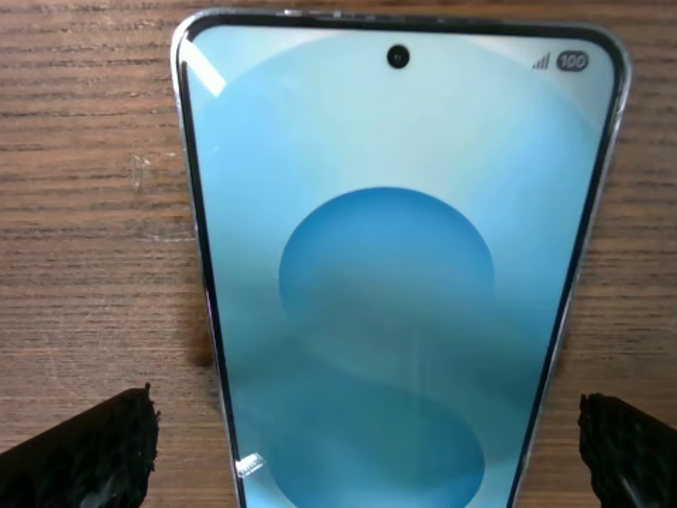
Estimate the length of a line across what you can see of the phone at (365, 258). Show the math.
True span ≈ 7.4 cm
Endpoints: (200, 258), (580, 258)
Apparent span = 580 − 200 = 380 px
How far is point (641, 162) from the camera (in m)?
0.088
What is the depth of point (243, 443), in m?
0.112
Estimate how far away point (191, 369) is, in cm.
11.0
